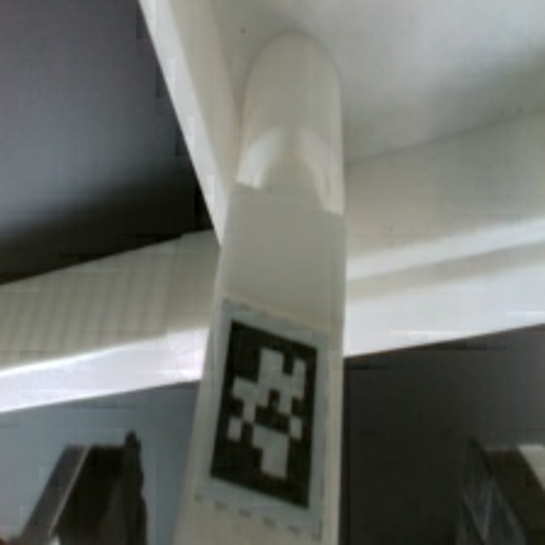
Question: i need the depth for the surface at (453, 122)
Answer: ~13.6 centimeters

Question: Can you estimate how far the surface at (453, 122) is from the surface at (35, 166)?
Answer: ~16.5 centimeters

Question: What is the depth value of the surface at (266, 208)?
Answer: ~9.7 centimeters

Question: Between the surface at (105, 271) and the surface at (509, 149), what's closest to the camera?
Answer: the surface at (509, 149)

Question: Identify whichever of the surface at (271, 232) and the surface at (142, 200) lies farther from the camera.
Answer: the surface at (142, 200)

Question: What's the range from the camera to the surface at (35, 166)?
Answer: ~16.1 centimeters

